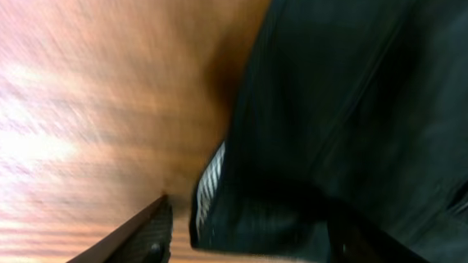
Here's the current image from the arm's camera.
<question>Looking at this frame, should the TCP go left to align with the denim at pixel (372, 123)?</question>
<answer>no</answer>
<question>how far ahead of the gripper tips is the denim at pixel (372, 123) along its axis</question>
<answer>around 2.3cm</answer>
